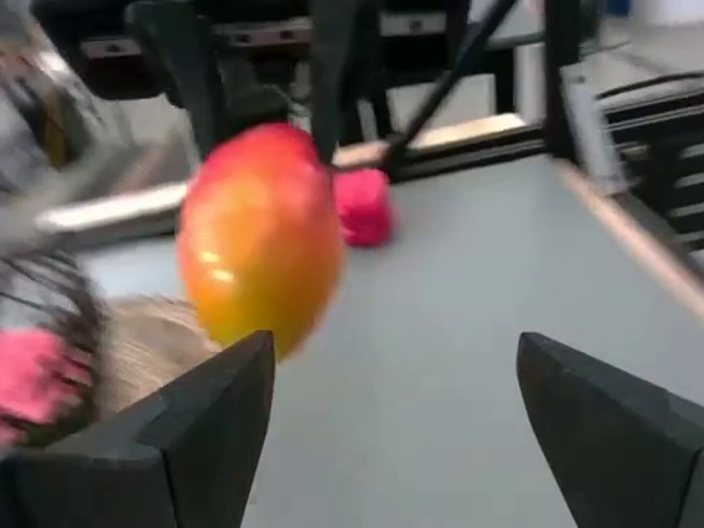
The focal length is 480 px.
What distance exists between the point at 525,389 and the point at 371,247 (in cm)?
39.4

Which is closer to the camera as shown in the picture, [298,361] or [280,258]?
[280,258]

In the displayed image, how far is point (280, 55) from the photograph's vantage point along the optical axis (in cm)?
22.4

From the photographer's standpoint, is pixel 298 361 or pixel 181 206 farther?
pixel 181 206

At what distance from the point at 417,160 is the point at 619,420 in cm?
55.6

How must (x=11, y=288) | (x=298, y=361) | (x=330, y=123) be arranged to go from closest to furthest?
1. (x=330, y=123)
2. (x=298, y=361)
3. (x=11, y=288)

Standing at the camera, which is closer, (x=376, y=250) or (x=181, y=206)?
(x=376, y=250)

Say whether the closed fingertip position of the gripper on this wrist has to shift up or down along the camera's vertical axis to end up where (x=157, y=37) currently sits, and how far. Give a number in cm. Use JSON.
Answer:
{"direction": "up", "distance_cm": 11.0}

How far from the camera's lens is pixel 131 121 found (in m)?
4.081

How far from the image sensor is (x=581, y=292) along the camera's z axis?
376 mm

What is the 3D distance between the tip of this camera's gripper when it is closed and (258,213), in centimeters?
5.3

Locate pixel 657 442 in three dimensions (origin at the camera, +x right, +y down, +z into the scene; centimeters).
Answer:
(4.1, 2.4, 6.3)

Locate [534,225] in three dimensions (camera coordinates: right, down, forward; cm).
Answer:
(17.8, -3.8, 46.3)

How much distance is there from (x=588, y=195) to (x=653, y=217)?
0.227 feet

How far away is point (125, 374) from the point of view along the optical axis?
1.341ft

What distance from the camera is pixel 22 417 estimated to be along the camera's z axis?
0.952 ft

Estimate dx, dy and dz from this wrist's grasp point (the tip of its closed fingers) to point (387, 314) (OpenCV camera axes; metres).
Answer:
(0.020, 0.023, 0.296)

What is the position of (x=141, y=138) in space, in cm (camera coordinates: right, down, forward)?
(-169.6, -101.0, 382.5)

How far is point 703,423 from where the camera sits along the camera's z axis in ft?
0.210

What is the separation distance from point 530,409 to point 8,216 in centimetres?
387.1

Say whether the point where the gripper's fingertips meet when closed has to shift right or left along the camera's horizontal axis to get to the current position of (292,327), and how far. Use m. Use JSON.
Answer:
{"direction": "left", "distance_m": 0.027}

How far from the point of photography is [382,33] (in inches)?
8.21

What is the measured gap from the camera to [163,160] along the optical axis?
3.392 metres

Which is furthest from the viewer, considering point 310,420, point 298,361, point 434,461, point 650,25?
point 650,25

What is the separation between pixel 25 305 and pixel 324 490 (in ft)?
1.094

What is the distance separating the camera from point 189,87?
192 mm

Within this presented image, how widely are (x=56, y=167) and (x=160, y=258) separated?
3.875 meters
